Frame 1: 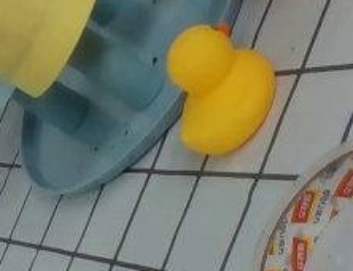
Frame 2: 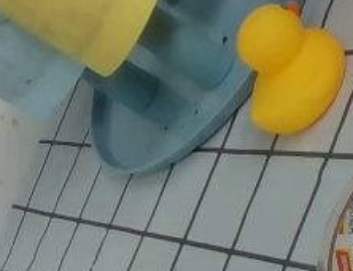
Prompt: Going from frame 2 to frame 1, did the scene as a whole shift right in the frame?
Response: No

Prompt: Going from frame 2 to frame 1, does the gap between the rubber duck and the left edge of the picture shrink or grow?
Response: Shrink

